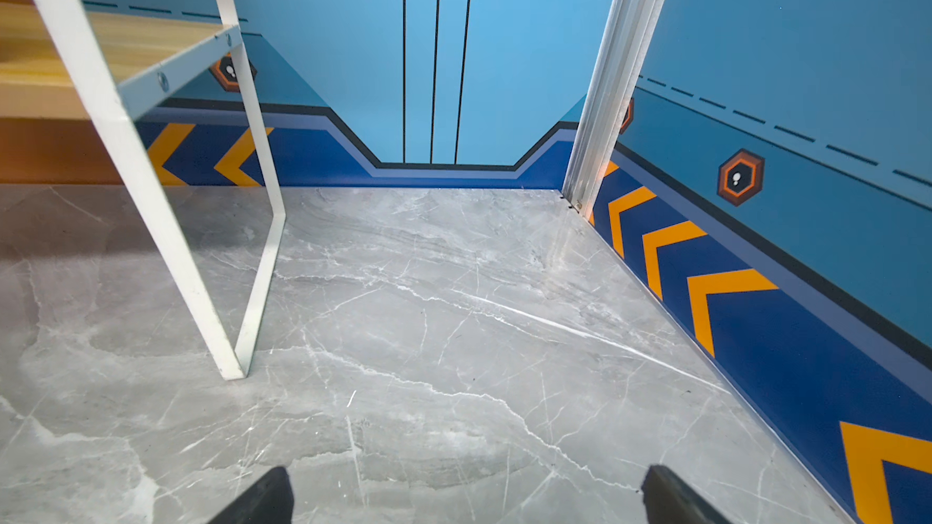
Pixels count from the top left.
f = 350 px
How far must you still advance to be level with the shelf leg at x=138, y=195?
The shelf leg at x=138, y=195: 0.09 metres.
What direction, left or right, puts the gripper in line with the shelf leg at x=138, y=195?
Going by the photo, left.
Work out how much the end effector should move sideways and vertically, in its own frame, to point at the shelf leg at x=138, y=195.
You'd move 0.14 metres to the left and 0.05 metres up.
